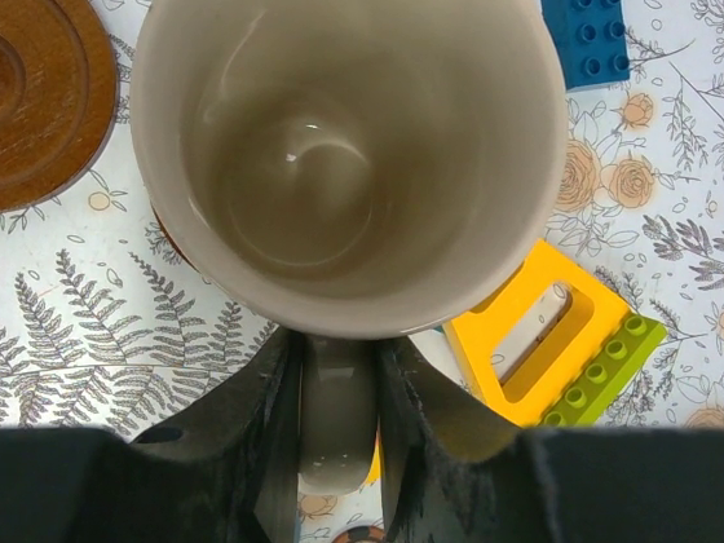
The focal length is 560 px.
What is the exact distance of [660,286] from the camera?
1.048ft

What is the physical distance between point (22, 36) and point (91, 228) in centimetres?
8.1

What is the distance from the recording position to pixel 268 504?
0.275 feet

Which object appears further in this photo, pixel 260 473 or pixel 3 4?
pixel 3 4

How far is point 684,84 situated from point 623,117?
0.145 ft

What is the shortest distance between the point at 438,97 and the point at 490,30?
0.94 inches

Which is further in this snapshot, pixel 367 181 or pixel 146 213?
pixel 146 213

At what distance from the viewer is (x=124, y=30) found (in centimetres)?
23.4

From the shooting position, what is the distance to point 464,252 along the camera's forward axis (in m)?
0.125

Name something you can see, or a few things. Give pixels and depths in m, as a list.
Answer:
- blue brick (581, 17): 0.274 m
- cream mug (345, 140): 0.172 m

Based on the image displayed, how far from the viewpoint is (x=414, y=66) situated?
14.0 centimetres

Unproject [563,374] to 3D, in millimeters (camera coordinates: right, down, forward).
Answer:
(101, 52, 285)

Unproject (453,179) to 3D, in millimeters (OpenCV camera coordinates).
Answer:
(23, -24, 143)

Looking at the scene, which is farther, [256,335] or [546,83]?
[256,335]

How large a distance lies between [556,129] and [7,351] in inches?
9.18

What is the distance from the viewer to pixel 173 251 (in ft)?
0.810

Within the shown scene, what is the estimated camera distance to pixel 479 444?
70 millimetres

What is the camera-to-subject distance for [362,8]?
0.432 ft
